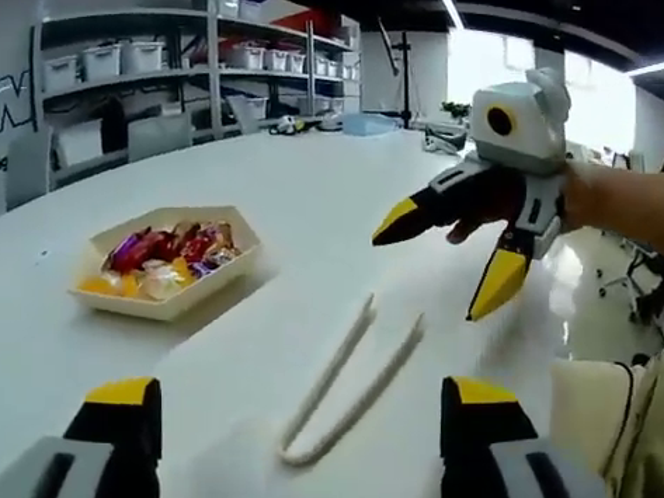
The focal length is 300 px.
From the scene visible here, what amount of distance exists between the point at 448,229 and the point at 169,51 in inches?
120.31

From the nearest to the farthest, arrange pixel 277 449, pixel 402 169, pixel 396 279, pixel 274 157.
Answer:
1. pixel 277 449
2. pixel 396 279
3. pixel 402 169
4. pixel 274 157

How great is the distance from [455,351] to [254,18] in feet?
10.615

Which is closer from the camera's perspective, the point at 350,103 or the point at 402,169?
the point at 402,169

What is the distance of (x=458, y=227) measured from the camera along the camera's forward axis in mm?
248

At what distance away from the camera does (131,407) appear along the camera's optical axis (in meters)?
0.069

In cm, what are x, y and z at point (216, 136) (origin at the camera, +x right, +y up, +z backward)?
(-94.6, 95.2, -222.7)

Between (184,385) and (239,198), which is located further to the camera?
(239,198)

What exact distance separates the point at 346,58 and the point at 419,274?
475.2 centimetres

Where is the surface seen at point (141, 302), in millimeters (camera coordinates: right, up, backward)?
(-136, -39, -178)

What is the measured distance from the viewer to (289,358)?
0.191 metres

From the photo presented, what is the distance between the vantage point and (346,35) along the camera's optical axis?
147.04 inches

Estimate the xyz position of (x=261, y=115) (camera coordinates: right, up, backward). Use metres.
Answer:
(-0.716, 1.424, -2.864)

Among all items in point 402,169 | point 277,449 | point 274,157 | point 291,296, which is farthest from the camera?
point 274,157

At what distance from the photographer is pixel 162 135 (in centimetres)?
158.5

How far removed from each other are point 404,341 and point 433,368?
0.093 feet

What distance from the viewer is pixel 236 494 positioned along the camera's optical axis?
0.103m

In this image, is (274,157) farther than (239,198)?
Yes

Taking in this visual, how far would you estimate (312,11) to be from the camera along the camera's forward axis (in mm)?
3391

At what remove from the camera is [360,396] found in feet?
0.540

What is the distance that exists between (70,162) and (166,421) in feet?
7.028

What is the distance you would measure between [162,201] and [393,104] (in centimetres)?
467.2

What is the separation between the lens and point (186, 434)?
0.129m
